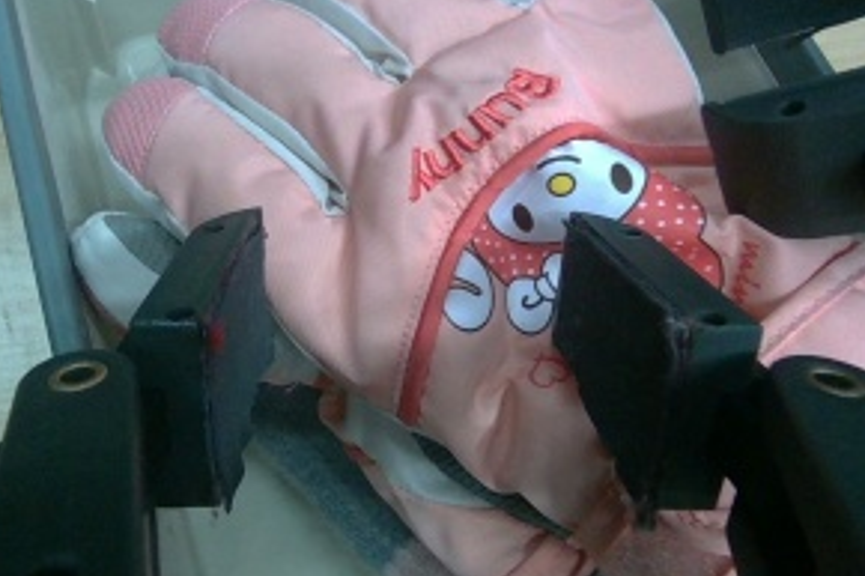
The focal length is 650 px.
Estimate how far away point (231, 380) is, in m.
0.08
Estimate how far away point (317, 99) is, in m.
0.10
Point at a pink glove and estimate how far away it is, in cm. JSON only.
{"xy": [428, 96], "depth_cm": 9.8}
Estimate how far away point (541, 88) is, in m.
0.10
